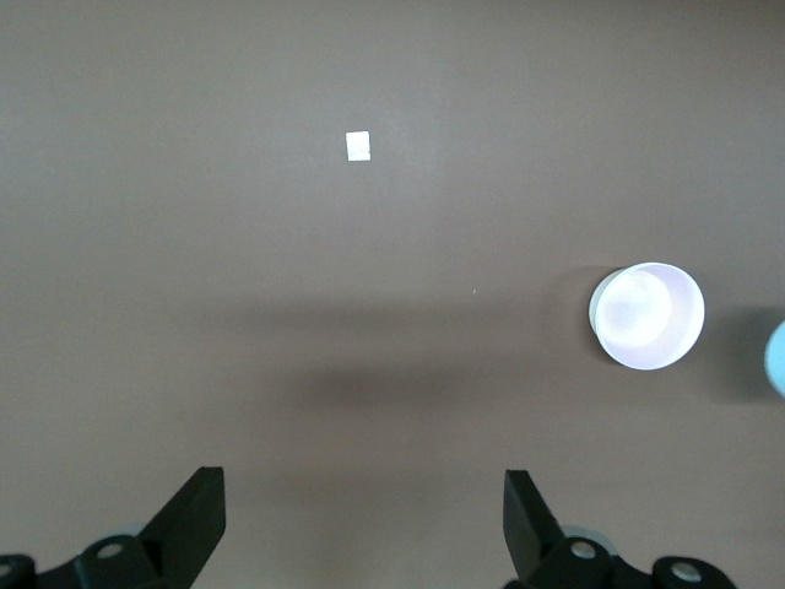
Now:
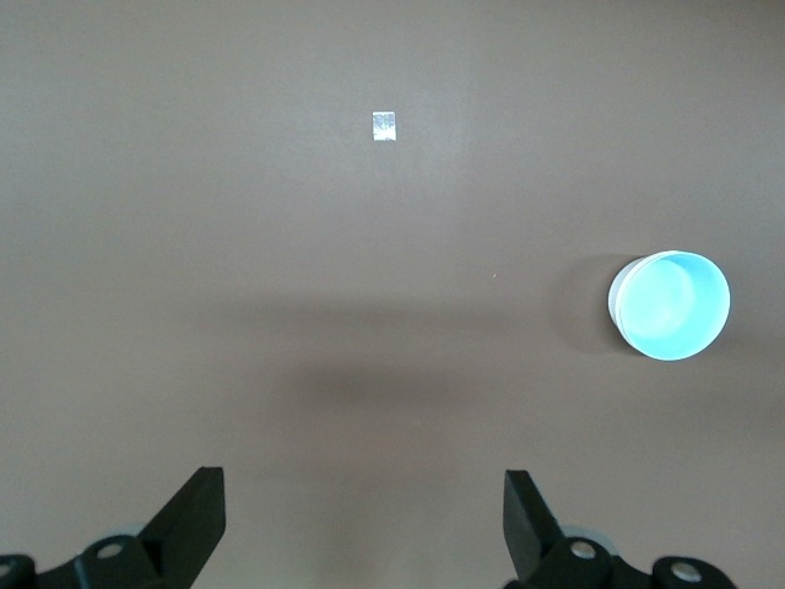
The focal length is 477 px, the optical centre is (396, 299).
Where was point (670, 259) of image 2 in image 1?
[647, 270]
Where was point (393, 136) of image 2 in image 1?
[367, 156]
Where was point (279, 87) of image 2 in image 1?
[251, 110]
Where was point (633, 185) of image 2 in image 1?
[607, 198]
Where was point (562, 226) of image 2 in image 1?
[539, 240]
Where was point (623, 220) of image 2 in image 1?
[599, 232]
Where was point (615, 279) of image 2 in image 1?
[595, 290]
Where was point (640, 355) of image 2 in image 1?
[620, 365]
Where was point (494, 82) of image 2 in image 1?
[467, 100]
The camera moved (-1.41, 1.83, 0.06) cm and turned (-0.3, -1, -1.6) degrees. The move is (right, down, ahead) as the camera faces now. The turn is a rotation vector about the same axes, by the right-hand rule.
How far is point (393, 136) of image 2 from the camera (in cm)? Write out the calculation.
Same point in image 1: (367, 156)
Lens distortion: small
Corrected for the turn = (367, 156) rotated by (0.3, 1, 1.6) degrees = (379, 153)
Parallax in y = 153 - 136 = 17 px
Pixels from centre = 153 - 299 = -146 px
Depth = (focal length * move down - pixels from centre * move ahead) / parallax = (477 * 1.83 - (-146) * 0.06) / 17 = (872.91 - (-8.76)) / 17 = 881.67 / 17 = 51.9 cm
